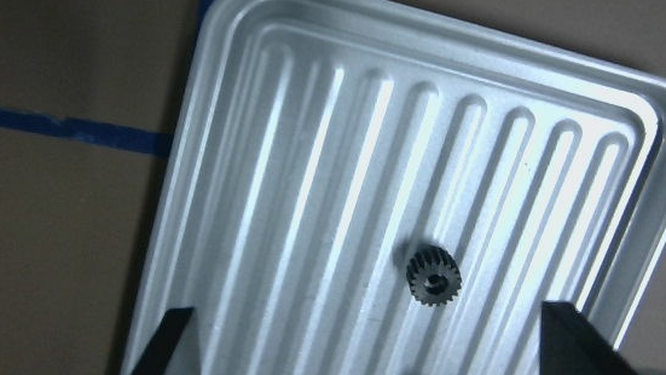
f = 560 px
Hey, is the ribbed silver tray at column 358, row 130 within 4 cm of your fingertips right now?
a. Yes b. No
b
How far must the jaws travel forward to reach the level of the black bearing gear?
a. 7 cm b. 4 cm
a
Does reaching the black bearing gear mean moving the hand left or right?
a. left b. right
b
